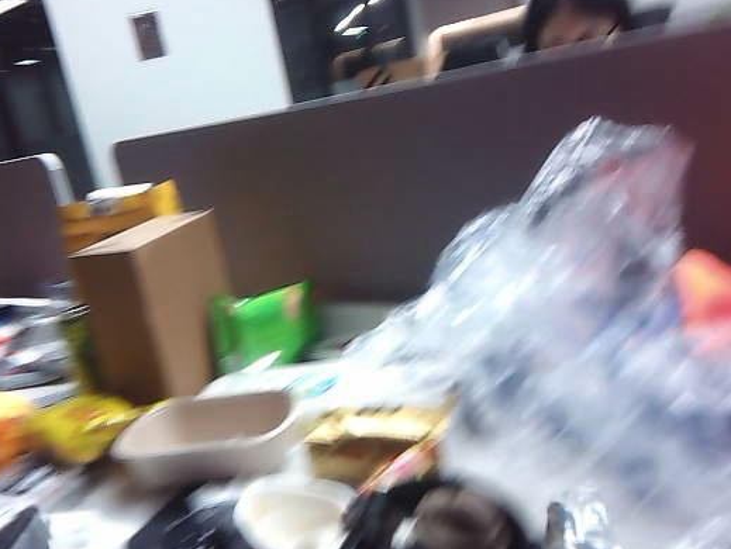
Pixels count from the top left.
**Question:** Measure pixel <721, 373> to pixel <385, 532>, straight line. Answer in inches. Roughly is fine. Leave out the unit.
**Answer:** 9

**Question:** please estimate depth for pixel <721, 373>
Answer in inches. Roughly is fine. Leave out the unit.
**Answer:** 15

**Question:** Of pixel <613, 6> and pixel <35, 372>, is the latter farther from the camera? Reply YES or NO.
**Answer:** NO

**Question:** Which one is closer up, pixel <495, 399> or pixel <135, 252>?
**Answer:** pixel <495, 399>

**Question:** Which is the far one, pixel <469, 438> or pixel <385, 532>?
**Answer:** pixel <469, 438>

